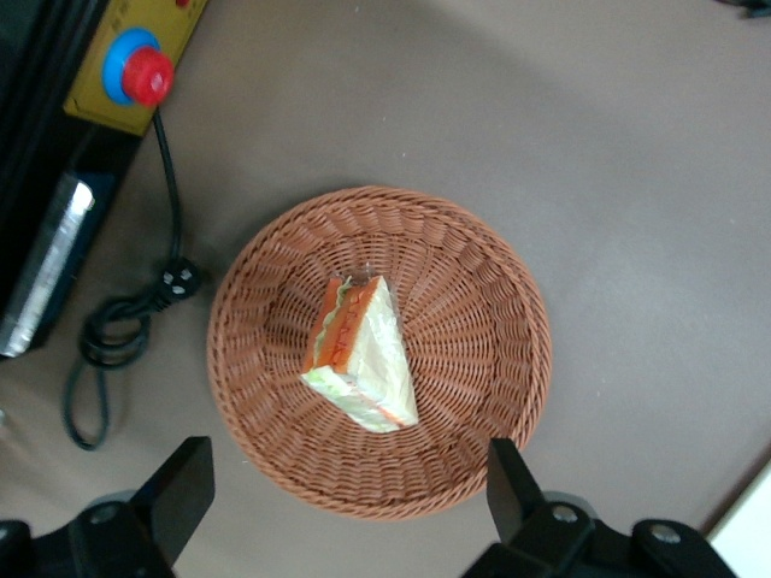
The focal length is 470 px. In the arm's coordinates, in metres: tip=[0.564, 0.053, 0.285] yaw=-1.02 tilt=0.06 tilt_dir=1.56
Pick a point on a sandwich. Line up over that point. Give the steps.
Sandwich: at (363, 354)
Going straight down, the gripper lands at: (385, 325)
Gap right in the image ≈ -0.015 m
Gap up in the image ≈ -0.012 m
Image right, in the arm's axes = (cos(yaw), sin(yaw)) = (cos(-1.02), sin(-1.02)) = (0.523, -0.852)
Image up, in the arm's axes = (-sin(yaw), cos(yaw)) = (0.852, 0.523)
Move = gap right × image right + gap up × image up = -0.015 × (0.523, -0.852) + (-0.012) × (0.852, 0.523) = (-0.018, 0.007) m
Goal = tip + move = (0.564, 0.053) + (-0.018, 0.007) = (0.546, 0.060) m
Length of the move = √((-0.018)² + 0.007²) = 0.019 m
Lined up already (within 0.02 m)? 0.019 < 0.02, so yes
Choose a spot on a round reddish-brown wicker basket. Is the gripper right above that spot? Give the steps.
Round reddish-brown wicker basket: at (482, 266)
Going straight down, the gripper lands at: (385, 325)
Gap right in the image ≈ 0.080 m
Gap up in the image ≈ 0.045 m
Image right, in the arm's axes = (cos(yaw), sin(yaw)) = (cos(-1.02), sin(-1.02)) = (0.523, -0.852)
Image up, in the arm's axes = (-sin(yaw), cos(yaw)) = (0.852, 0.523)
Move = gap right × image right + gap up × image up = 0.080 × (0.523, -0.852) + 0.045 × (0.852, 0.523) = (0.080, -0.045) m
Goal = tip + move = (0.564, 0.053) + (0.080, -0.045) = (0.644, 0.008) m
Length of the move = √(0.080² + (-0.045)²) = 0.092 m
Lined up (within 0.02 m)? 0.092 ≥ 0.02, so no
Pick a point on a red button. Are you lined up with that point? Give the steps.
Red button: at (142, 75)
Going straight down, the gripper lands at: (385, 325)
Gap right in the image ≈ -0.178 m
Gap up in the image ≈ 0.190 m
Image right, in the arm's axes = (cos(yaw), sin(yaw)) = (cos(-1.02), sin(-1.02)) = (0.523, -0.852)
Image up, in the arm's axes = (-sin(yaw), cos(yaw)) = (0.852, 0.523)
Move = gap right × image right + gap up × image up = -0.178 × (0.523, -0.852) + 0.190 × (0.852, 0.523) = (0.069, 0.251) m
Goal = tip + move = (0.564, 0.053) + (0.069, 0.251) = (0.633, 0.304) m
Length of the move = √(0.069² + 0.251²) = 0.260 m
Lined up (within 0.02 m)? 0.260 ≥ 0.02, so no
